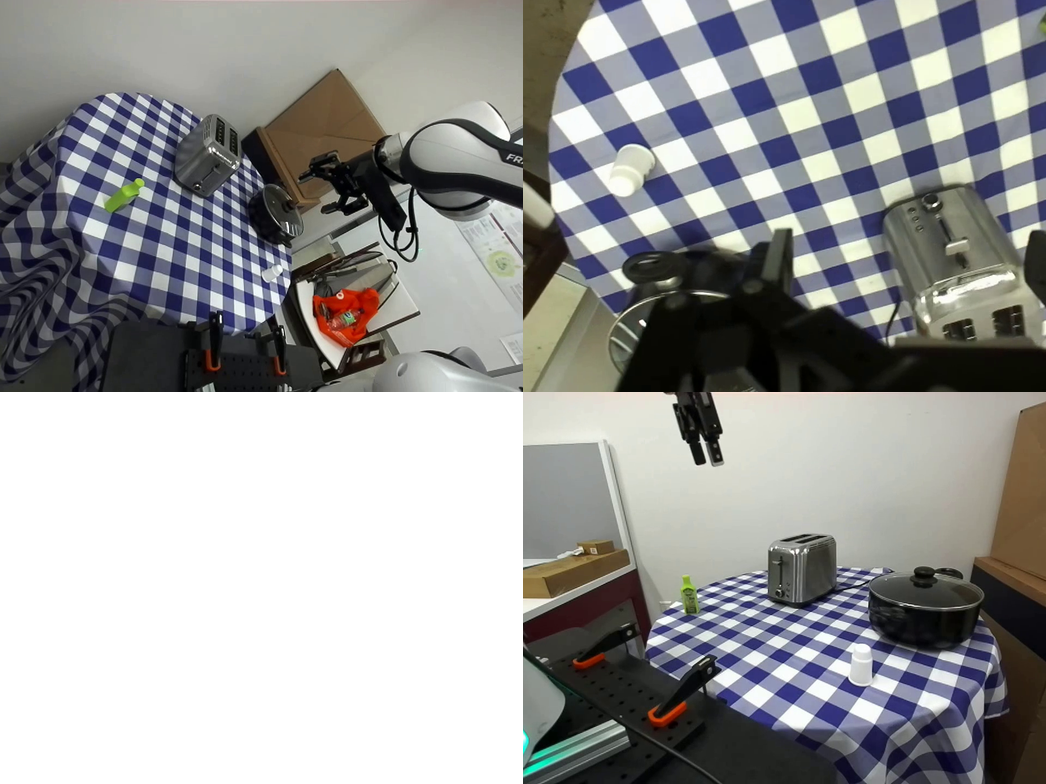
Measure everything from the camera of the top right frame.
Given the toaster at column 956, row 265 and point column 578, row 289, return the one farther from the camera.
Point column 578, row 289
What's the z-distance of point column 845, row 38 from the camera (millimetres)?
Approx. 500mm
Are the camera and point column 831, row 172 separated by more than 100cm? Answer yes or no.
No
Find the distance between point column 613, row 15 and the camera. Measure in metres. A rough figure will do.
Approx. 0.49m
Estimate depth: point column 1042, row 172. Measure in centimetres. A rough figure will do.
Approx. 58cm
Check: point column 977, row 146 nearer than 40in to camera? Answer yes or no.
Yes
